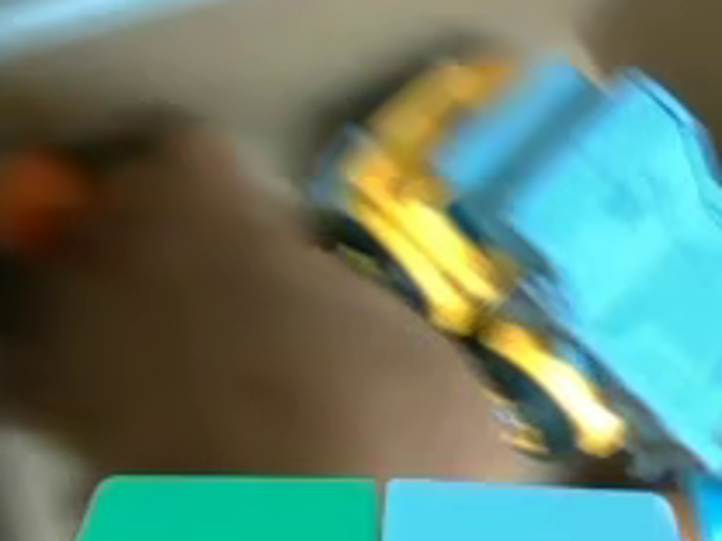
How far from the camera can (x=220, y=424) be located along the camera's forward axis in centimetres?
19.3

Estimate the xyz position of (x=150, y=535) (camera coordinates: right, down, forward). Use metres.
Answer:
(-0.017, 0.021, 0.089)

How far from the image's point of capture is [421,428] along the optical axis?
204 millimetres

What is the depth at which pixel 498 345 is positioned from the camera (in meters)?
0.251

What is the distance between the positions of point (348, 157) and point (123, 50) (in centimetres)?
7.9

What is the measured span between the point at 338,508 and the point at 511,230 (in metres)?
0.135

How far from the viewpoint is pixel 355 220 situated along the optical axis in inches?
10.36

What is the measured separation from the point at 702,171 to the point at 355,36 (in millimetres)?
79

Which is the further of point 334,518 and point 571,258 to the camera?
point 571,258

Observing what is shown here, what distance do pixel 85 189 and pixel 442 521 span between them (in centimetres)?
15.3

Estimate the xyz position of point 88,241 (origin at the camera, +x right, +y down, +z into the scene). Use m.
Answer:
(-0.052, -0.006, 0.217)

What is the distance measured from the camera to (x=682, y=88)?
26.8cm

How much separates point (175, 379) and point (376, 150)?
0.294 ft

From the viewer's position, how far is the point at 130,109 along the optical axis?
0.231 metres

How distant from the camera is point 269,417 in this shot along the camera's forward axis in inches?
7.66

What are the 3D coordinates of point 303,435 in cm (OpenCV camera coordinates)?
(-1.0, 2.8, 19.5)

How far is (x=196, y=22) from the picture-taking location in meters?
0.208

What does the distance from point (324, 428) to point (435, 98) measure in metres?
0.097

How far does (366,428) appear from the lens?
0.200m
